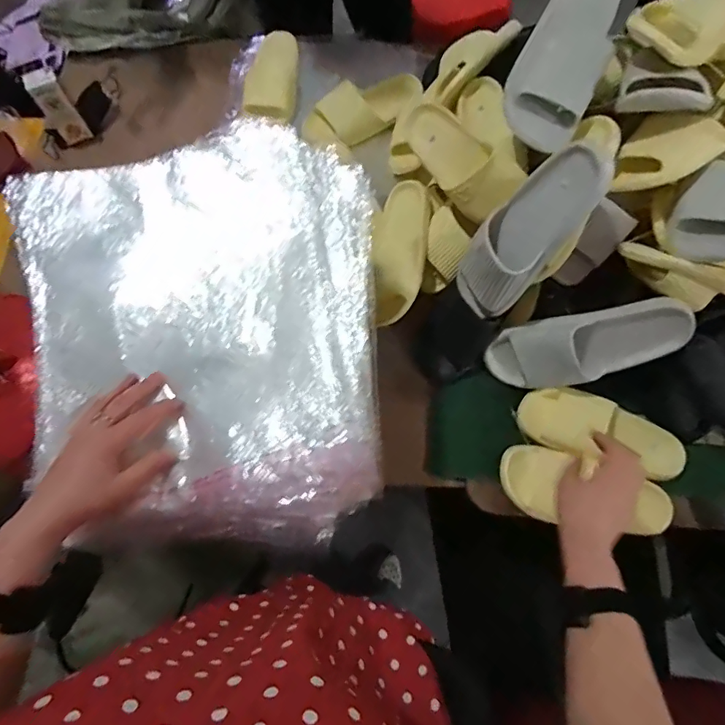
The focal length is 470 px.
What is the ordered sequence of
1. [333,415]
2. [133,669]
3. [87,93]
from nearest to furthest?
[133,669]
[333,415]
[87,93]

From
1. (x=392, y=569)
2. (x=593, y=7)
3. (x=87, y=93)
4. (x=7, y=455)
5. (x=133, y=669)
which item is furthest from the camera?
(x=392, y=569)

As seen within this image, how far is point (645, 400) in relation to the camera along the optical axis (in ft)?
2.724

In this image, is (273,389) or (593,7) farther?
(593,7)

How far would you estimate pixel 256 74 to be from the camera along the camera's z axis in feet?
3.156

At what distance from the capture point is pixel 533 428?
2.585 feet

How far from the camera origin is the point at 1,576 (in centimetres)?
38.6

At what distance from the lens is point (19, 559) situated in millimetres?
392

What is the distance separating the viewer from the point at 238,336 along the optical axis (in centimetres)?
51.1

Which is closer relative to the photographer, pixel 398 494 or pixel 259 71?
pixel 259 71

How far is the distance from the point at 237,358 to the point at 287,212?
6.85 inches

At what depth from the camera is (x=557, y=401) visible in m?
0.770

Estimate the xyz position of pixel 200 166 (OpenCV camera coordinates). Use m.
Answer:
(-0.190, -0.230, 0.550)

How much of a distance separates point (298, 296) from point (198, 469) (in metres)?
0.206

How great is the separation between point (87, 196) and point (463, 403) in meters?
0.625

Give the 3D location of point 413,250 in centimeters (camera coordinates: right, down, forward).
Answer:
(8.6, -19.1, 80.5)

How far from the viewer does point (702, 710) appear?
861 mm

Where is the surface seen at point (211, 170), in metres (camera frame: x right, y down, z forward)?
(-0.176, -0.223, 0.547)

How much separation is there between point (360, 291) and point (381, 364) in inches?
11.79

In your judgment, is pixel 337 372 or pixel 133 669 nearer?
pixel 133 669

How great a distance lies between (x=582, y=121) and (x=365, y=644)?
0.738m

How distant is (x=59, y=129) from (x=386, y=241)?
680 millimetres

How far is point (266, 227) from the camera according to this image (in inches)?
20.95
